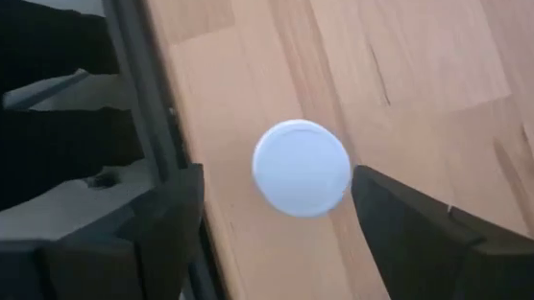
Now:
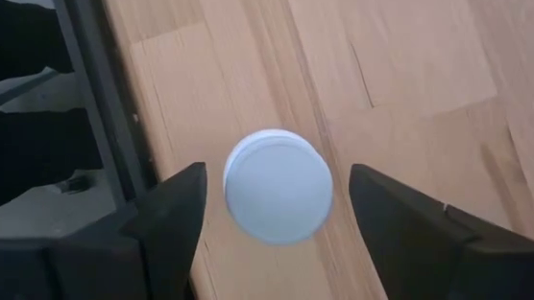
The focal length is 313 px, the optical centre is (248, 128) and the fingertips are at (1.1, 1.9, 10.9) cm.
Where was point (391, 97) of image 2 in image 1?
[406, 94]
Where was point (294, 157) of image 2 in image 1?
[316, 142]
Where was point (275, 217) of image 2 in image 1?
[298, 193]
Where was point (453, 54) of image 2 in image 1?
[468, 54]
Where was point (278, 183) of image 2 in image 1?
[301, 164]
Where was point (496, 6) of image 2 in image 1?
[510, 9]
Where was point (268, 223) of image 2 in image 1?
[292, 198]
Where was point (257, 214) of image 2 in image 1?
[283, 189]
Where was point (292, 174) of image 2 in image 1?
[313, 156]
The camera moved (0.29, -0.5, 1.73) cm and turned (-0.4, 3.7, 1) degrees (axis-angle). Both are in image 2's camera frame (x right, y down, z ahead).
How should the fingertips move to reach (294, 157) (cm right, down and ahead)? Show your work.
In image 1: (316, 142)
Lens distortion: small
With the camera's turn undone = (316, 142) rotated by (0.4, -3.7, -1) degrees = (295, 139)
Shift in y = 139 - 157 = -18 px
Pixels from centre = 139 - 128 = 11 px
Depth = (focal length × move down - pixels from centre × move ahead) / shift = (313 × (-0.5) - 11 × 1.73) / (-18) = (-156.5 - 19.03) / (-18) = -175.53 / (-18) = 9.8 cm
Right of the camera = (x - centre x) × depth / focal length = (294 - 248) × 9.8 / 313 = 1.4 cm
Down from the camera = (y - centre y) × depth / focal length = (157 - 128) × 9.8 / 313 = 0.9 cm
Offset = (right, down, depth) - fingertips = (1.4, 0.9, 9.8) - (1.1, 1.9, 10.9) = (0.3, -1.0, -1.1) cm
Between the fingers? maybe
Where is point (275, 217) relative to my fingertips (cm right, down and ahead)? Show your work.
In image 1: (298, 193)
Lens distortion: small
With the camera's turn undone = (298, 193) rotated by (0.4, -3.7, -1) degrees = (278, 189)
Shift in y = 189 - 217 = -28 px
Pixels from centre = 189 - 128 = 61 px
Depth = (focal length × move down - pixels from centre × move ahead) / shift = (313 × (-0.5) - 61 × 1.73) / (-28) = (-156.5 - 105.53) / (-28) = -262.03 / (-28) = 9.4 cm
Right of the camera = (x - centre x) × depth / focal length = (275 - 248) × 9.4 / 313 = 0.8 cm
Down from the camera = (y - centre y) × depth / focal length = (217 - 128) × 9.4 / 313 = 2.7 cm
Offset = (right, down, depth) - fingertips = (0.8, 2.7, 9.4) - (1.1, 1.9, 10.9) = (-0.3, 0.8, -1.5) cm
Between the fingers? yes
